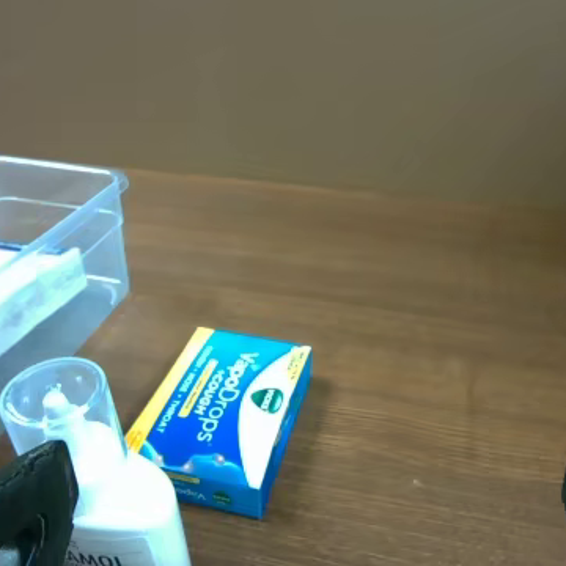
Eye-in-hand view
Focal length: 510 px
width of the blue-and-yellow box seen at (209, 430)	0.08 m
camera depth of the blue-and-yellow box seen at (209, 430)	0.28 m
